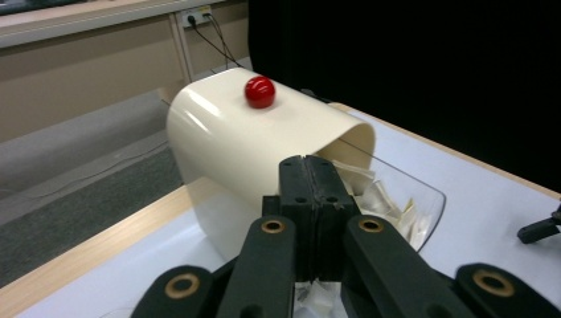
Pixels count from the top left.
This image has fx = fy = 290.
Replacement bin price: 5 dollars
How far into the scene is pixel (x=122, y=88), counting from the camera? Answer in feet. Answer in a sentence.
Pixel (x=122, y=88) has a depth from the camera of 4.8 ft.
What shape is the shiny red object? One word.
Round
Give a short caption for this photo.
Robot gripper facing a cream bin
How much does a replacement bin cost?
5 dollars
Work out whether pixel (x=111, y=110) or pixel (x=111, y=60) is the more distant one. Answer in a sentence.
For pixel (x=111, y=110) versus pixel (x=111, y=60), the deeper object is pixel (x=111, y=110).
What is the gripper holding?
The gripper doesn't appear to be holding anything; its jaws are closed.
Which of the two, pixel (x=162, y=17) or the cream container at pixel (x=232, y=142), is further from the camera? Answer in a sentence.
In terms of distance to the camera, between pixel (x=162, y=17) and the cream container at pixel (x=232, y=142) the larger belongs to pixel (x=162, y=17).
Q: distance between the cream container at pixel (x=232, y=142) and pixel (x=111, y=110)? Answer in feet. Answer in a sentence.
In the real scene, the cream container at pixel (x=232, y=142) and pixel (x=111, y=110) are separated by 7.3 ft, point to point.
